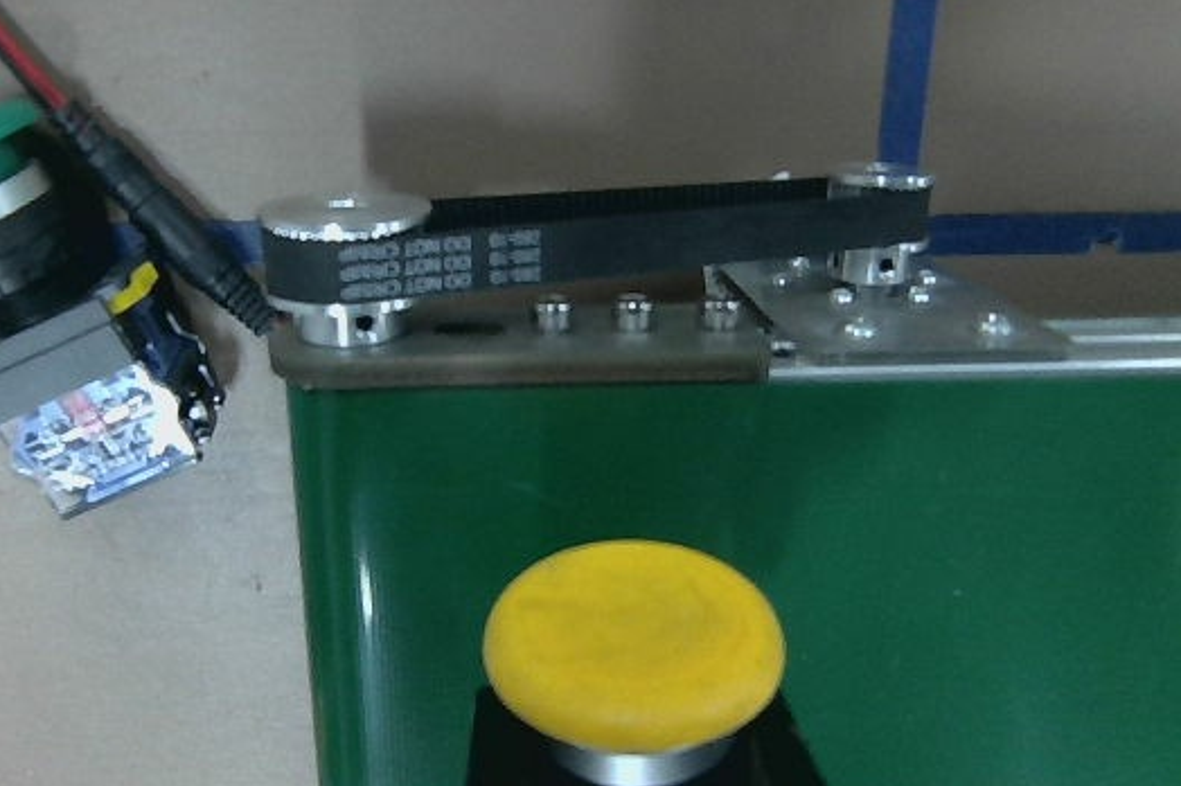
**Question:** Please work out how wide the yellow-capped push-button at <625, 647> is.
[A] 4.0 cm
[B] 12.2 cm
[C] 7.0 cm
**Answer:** A

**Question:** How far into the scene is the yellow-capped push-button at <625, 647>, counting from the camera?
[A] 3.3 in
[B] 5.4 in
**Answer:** B

